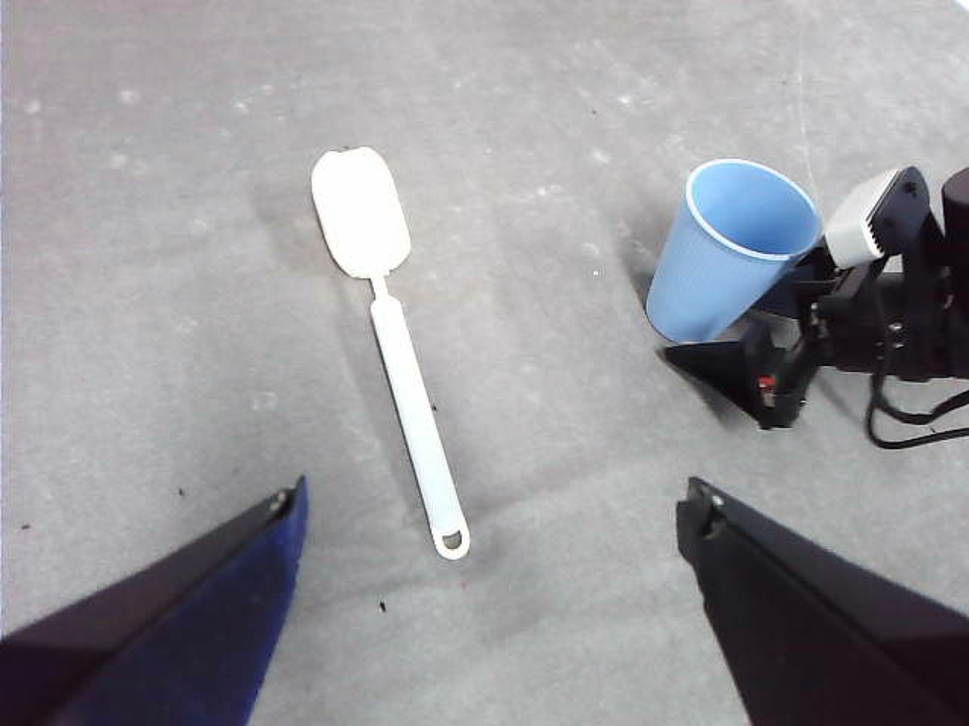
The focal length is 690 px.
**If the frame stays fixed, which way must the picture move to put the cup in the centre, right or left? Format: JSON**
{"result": "left"}

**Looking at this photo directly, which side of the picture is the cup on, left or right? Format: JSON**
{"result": "right"}

